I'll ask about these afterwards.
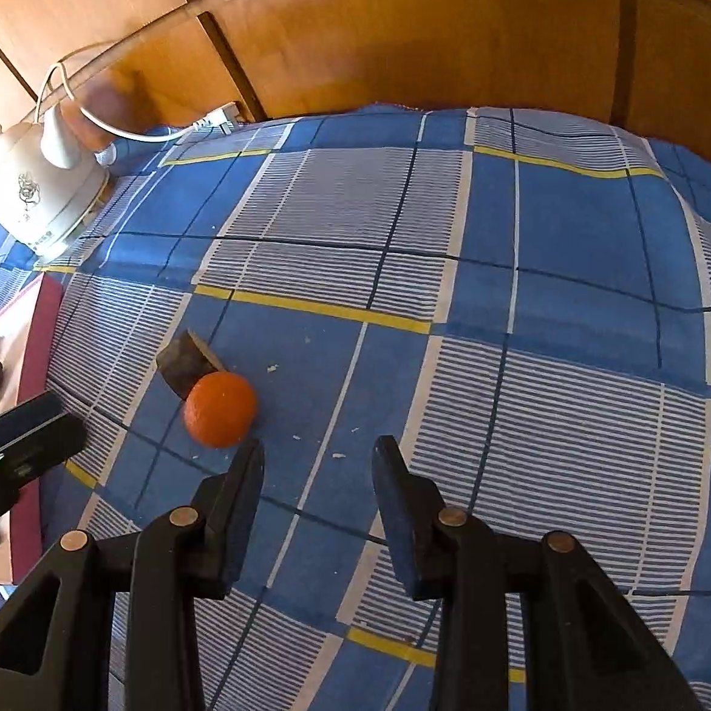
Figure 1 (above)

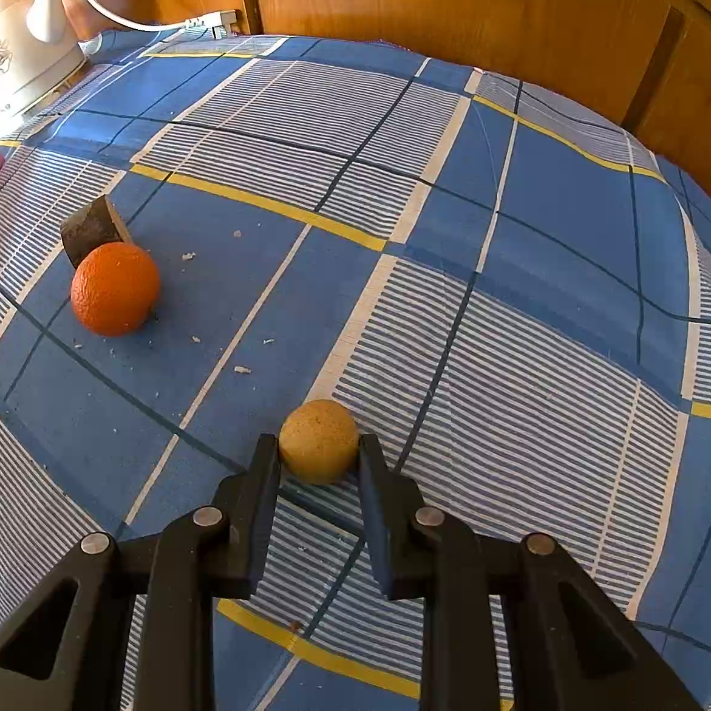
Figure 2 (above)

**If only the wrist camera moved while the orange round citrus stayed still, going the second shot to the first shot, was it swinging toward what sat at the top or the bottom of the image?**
The top

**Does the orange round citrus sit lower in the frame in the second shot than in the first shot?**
No

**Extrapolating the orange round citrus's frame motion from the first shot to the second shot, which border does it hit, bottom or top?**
Top

